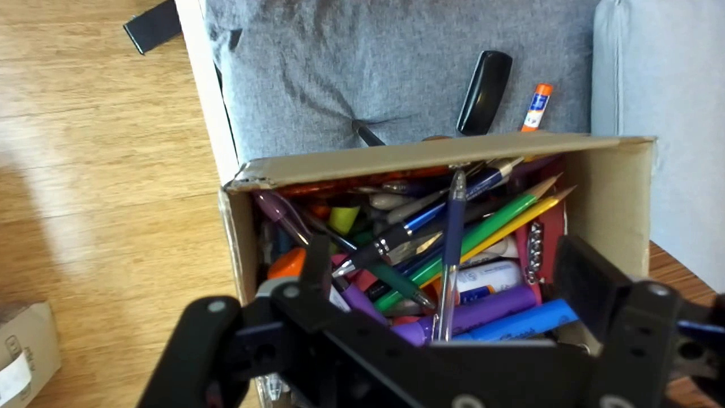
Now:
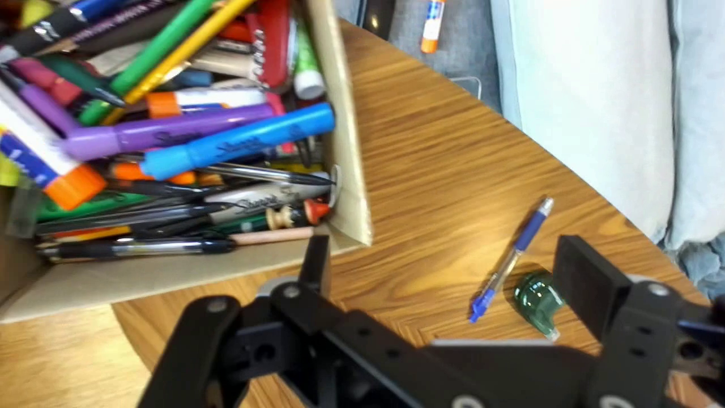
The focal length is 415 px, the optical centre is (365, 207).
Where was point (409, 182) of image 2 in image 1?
hidden
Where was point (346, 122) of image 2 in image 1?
hidden
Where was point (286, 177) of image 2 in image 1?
hidden
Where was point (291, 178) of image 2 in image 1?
hidden
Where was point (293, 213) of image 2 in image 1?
hidden
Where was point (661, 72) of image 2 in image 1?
out of view
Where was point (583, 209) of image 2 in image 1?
out of view
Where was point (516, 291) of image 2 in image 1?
out of view
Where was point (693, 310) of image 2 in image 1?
on the gripper
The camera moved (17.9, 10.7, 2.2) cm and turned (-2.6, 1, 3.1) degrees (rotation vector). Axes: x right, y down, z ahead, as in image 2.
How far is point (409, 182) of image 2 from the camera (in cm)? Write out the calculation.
In image 1: hidden, so can't triangulate
Estimated depth ≈ 36.4 cm
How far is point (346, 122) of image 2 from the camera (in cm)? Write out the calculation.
In image 1: hidden, so can't triangulate
Estimated depth ≈ 24.7 cm
